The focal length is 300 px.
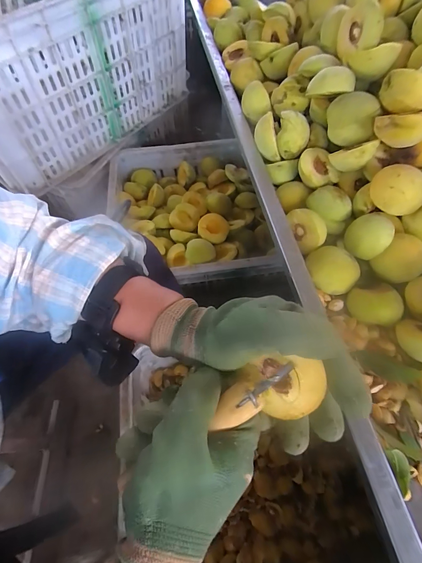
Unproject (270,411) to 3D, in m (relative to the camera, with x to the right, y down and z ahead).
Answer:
(0.045, 0.096, 0.220)

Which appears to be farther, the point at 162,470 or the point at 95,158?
the point at 95,158

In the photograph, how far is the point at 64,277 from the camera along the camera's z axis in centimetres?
24.3

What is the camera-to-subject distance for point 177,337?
22.8 centimetres

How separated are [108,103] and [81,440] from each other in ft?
2.379

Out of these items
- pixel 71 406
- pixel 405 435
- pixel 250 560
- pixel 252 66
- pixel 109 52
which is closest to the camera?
pixel 405 435

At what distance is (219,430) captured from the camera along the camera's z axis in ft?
0.647

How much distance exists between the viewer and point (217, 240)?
57.1cm

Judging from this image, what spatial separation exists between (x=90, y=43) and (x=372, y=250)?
575 millimetres

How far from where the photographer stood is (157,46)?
0.638m

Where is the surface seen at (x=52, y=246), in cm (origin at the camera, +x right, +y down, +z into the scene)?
(-13.5, -3.0, 25.1)

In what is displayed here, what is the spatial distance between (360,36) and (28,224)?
0.441 metres

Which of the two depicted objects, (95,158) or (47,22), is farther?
(95,158)

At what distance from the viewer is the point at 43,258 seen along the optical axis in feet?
0.806

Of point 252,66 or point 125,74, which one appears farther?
point 125,74

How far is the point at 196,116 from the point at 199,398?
1155mm

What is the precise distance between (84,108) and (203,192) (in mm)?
284

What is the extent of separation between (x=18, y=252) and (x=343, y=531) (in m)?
0.580

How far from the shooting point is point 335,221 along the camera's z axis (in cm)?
36.5

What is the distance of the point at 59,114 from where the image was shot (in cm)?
55.3

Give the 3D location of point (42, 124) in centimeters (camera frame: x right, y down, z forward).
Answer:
(-30.7, -28.6, 53.9)

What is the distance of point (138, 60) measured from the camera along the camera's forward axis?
61.9 centimetres

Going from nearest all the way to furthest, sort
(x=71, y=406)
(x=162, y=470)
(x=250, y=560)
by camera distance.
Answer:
(x=162, y=470) → (x=250, y=560) → (x=71, y=406)
